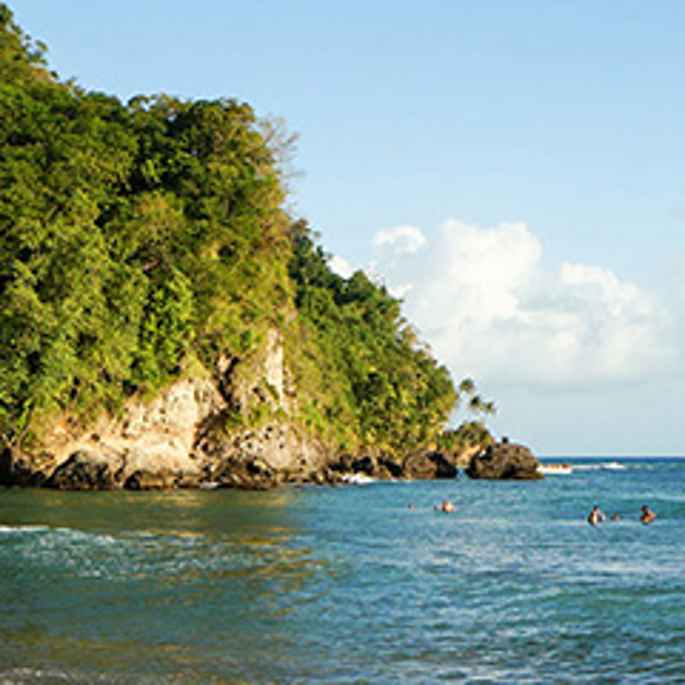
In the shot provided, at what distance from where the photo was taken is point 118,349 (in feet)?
232

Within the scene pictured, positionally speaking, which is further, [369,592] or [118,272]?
[118,272]

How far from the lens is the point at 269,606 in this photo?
19172 mm

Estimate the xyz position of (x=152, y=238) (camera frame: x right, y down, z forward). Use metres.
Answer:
(-12.51, -6.77, 76.62)

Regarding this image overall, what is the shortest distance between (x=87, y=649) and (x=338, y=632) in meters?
3.79

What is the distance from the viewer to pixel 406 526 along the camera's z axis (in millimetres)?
43971

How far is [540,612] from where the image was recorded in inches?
761

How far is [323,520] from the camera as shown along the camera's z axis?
4579 cm

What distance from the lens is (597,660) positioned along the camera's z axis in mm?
15182

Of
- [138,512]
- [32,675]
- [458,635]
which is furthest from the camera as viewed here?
[138,512]

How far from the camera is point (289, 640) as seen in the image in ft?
52.3

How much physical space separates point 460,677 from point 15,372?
54.8 m

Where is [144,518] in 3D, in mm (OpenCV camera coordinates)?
(-7388, 6535, 42953)

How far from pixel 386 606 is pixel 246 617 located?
2.99m

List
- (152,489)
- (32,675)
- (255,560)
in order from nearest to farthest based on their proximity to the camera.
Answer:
(32,675)
(255,560)
(152,489)

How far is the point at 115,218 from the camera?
77135 millimetres

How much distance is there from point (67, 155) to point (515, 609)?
2417 inches

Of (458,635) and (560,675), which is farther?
(458,635)

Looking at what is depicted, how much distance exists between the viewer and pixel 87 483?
6771cm

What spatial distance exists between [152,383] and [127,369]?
2880 mm

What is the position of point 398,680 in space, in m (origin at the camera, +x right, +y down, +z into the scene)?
(0.61, 3.86, 13.42)

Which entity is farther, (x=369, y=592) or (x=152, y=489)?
(x=152, y=489)

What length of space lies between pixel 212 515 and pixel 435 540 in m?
12.8
